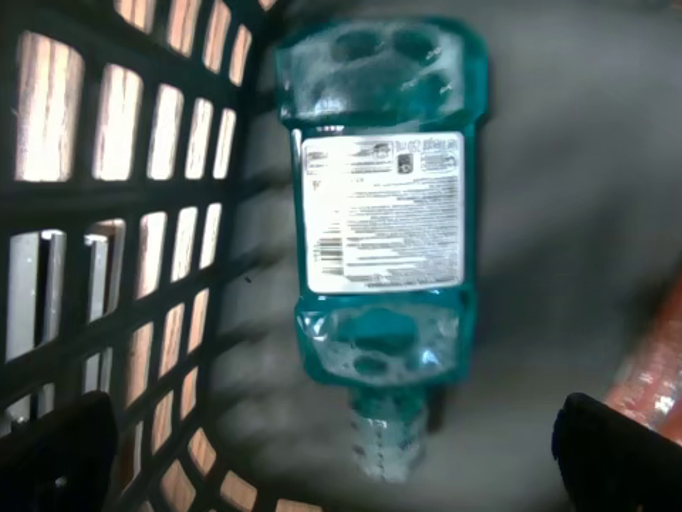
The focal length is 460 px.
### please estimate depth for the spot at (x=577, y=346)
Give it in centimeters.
20.9 centimeters.

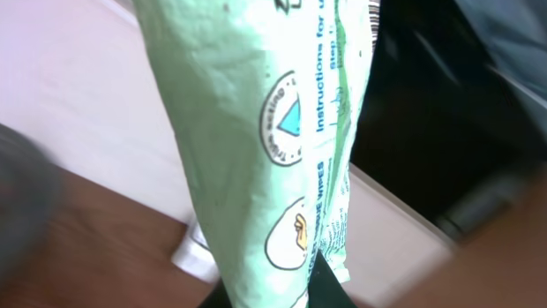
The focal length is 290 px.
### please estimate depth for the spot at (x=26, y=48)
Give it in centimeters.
48.8 centimeters.

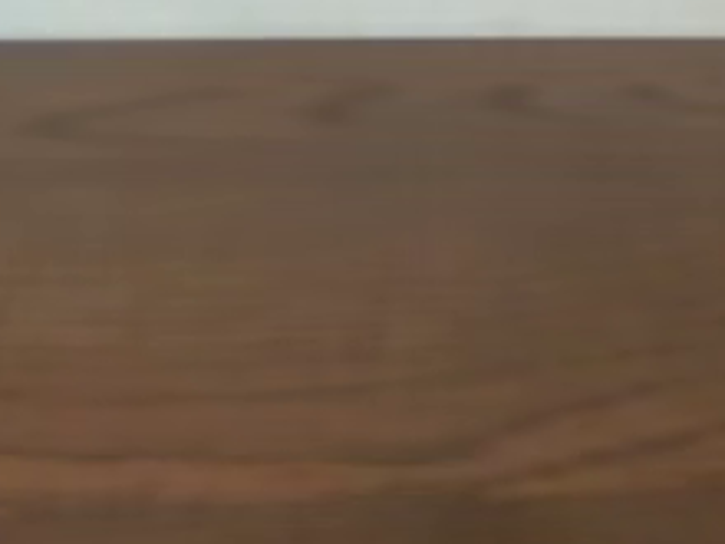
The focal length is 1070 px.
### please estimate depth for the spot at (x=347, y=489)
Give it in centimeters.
32.6 centimeters.

